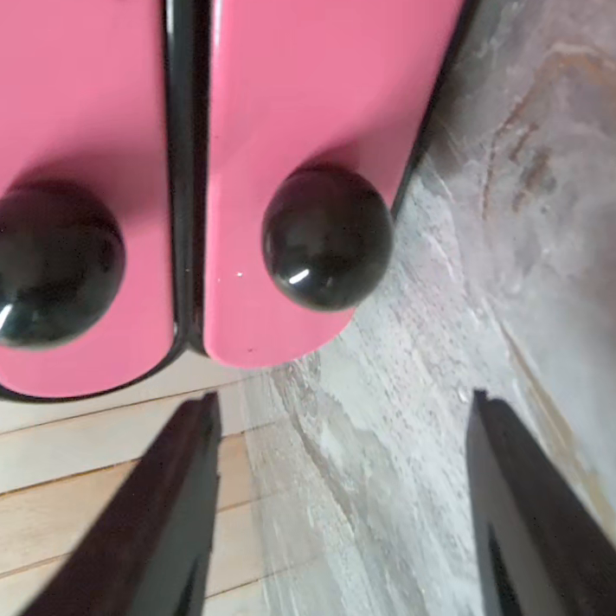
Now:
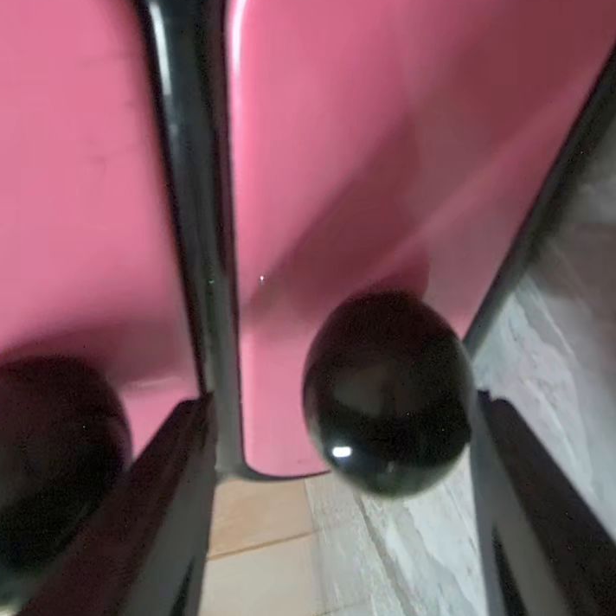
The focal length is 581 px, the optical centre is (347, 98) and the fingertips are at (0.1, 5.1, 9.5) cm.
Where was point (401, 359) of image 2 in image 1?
[339, 209]
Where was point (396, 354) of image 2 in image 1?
[335, 205]
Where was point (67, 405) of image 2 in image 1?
[82, 211]
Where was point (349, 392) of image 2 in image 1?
[298, 236]
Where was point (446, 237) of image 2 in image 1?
[369, 119]
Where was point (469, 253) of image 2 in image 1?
[388, 135]
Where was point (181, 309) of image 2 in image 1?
[163, 143]
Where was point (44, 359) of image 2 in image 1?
[61, 182]
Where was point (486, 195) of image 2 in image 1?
[395, 86]
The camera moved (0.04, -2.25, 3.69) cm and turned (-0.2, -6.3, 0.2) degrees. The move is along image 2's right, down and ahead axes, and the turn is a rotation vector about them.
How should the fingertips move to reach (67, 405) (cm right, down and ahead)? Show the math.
Same point in image 1: (82, 211)
Lens distortion: small
Corrected for the turn = (82, 211) rotated by (0.2, 6.3, -0.2) degrees = (156, 205)
Parallax in y = 205 - 405 = -200 px
Pixels from centre = 205 - 98 = 107 px
Depth = (focal length * move down - pixels from centre * move ahead) / parallax = (581 * (-2.25) - 107 * 3.69) / (-200) = (-1307.25 - 394.83) / (-200) = -1702.08 / (-200) = 8.5 cm
Right of the camera ≈ -4.1 cm
Down from the camera ≈ 4.2 cm
Offset = (right, down, depth) - fingertips = (-4.1, 4.2, 8.5) - (0.1, 5.1, 9.5) = (-4.2, -0.9, -1.0) cm
Between the fingers? maybe
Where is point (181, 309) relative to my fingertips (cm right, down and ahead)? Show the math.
Same point in image 1: (163, 143)
Lens distortion: small
Corrected for the turn = (163, 143) rotated by (0.2, 6.3, -0.2) degrees = (231, 140)
Parallax in y = 140 - 309 = -169 px
Pixels from centre = 140 - 98 = 42 px
Depth = (focal length * move down - pixels from centre * move ahead) / parallax = (581 * (-2.25) - 42 * 3.69) / (-169) = (-1307.25 - 154.98) / (-169) = -1462.23 / (-169) = 8.7 cm
Right of the camera ≈ -2.5 cm
Down from the camera ≈ 2.9 cm
Offset = (right, down, depth) - fingertips = (-2.5, 2.9, 8.7) - (0.1, 5.1, 9.5) = (-2.6, -2.2, -0.8) cm
Between the fingers? no
